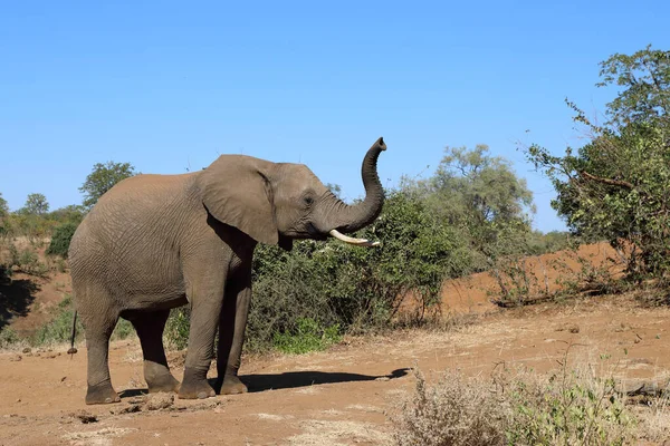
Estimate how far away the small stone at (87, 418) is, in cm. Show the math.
Edges: (76, 413), (96, 422)
Actual size ≈ 20.5 cm
Apparent size = sqrt((96 - 76)^2 + (422 - 413)^2) = 22 px
Focal length ≈ 810 px
Depth = focal length * actual size / apparent size = 810 * 20.5 / 22 = 754.8 cm
